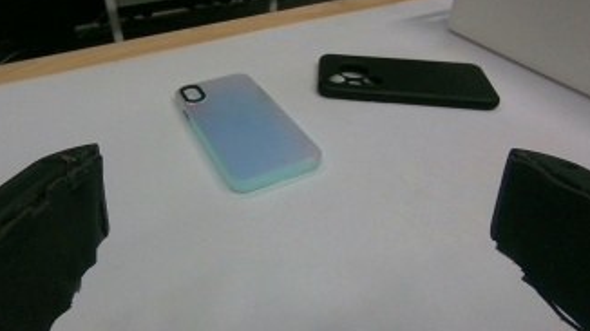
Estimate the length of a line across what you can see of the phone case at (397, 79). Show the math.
Actual span ~ 16.0 cm
Endpoints: (320, 74), (491, 87)
Span in pixels = sqrt((491 - 320)**2 + (87 - 74)**2) = 171 px
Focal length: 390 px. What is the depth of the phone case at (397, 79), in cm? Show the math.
Depth = focal length * actual span / span in pixels = 390 * 16.0 / 171 = 36.5 cm
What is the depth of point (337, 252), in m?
0.23
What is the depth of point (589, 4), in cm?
34.4
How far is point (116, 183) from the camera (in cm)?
27.6
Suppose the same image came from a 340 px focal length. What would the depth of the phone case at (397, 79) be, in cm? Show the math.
Depth = focal length * actual span / span in pixels = 340 * 16.0 / 171 = 31.8 cm
